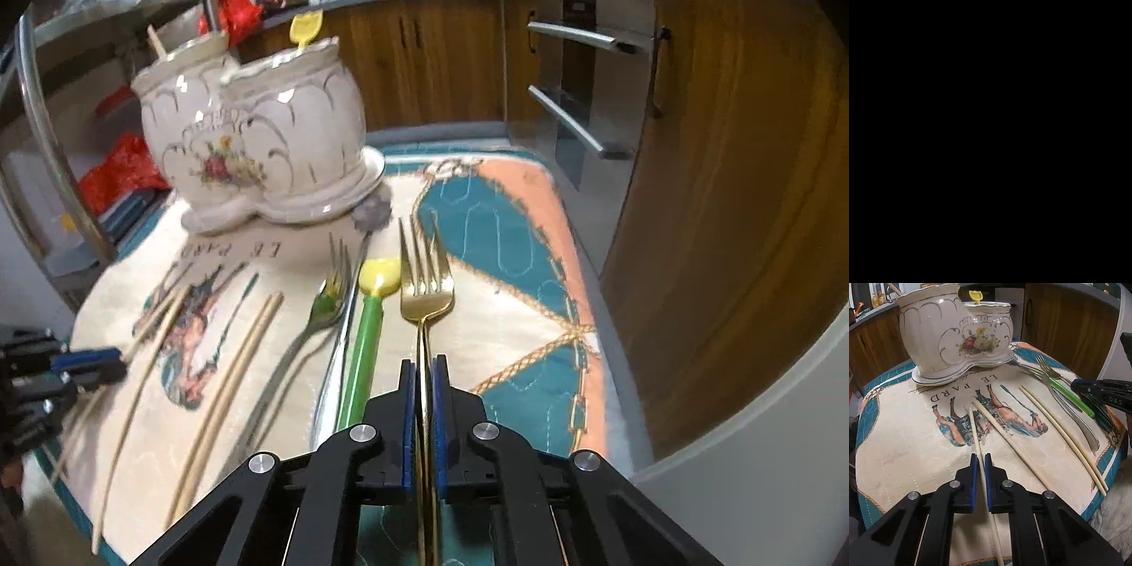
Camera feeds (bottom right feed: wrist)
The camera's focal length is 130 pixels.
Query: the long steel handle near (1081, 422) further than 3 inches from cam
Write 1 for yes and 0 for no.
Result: 1
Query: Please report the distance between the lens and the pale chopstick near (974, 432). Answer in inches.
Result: 5.8 inches
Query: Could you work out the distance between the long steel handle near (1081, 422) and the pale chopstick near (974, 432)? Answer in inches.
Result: 5.9 inches
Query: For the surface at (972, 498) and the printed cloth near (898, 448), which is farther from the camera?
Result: the printed cloth near (898, 448)
